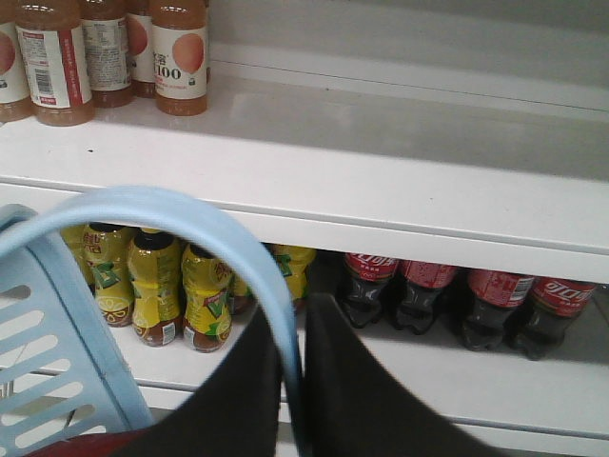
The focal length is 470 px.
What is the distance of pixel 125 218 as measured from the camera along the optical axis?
95 millimetres

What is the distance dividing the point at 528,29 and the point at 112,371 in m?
0.713

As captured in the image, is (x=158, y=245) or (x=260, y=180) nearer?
(x=260, y=180)

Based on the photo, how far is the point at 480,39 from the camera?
2.234 feet

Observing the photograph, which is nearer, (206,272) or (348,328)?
(348,328)

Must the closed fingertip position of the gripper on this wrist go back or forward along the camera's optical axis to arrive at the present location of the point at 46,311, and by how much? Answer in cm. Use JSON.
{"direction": "forward", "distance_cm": 3.5}

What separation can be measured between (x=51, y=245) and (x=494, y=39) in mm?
695

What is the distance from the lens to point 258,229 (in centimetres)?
43.8

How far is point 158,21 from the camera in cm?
54.9

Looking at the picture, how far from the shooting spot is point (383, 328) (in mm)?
738

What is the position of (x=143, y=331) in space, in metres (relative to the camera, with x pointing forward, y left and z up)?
(0.656, 0.211, -0.175)

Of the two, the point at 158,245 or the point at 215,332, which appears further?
the point at 215,332

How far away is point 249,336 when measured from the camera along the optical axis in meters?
0.090

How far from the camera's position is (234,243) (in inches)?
4.04

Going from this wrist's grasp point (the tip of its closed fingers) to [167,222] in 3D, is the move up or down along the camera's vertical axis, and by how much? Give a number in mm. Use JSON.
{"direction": "up", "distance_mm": 27}

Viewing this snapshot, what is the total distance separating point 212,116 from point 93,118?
5.65 inches

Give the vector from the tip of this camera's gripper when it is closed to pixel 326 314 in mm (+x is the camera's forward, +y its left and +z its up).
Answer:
(-20, -7, 7)

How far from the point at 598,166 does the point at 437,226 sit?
1.080 feet

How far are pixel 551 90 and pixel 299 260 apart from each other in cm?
47.9

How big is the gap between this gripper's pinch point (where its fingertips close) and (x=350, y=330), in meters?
0.028

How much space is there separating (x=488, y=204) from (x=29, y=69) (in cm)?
52.0

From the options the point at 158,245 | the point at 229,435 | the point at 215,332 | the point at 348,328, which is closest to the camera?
the point at 229,435

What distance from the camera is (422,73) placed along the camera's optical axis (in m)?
0.716

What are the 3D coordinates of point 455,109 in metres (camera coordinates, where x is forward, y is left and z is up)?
(0.727, -0.252, 0.154)

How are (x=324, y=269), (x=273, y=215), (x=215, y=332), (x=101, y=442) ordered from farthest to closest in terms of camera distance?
(x=324, y=269) > (x=215, y=332) > (x=273, y=215) > (x=101, y=442)

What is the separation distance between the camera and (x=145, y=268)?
1.918 ft

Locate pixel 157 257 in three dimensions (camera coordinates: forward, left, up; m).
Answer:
(0.578, 0.169, -0.062)
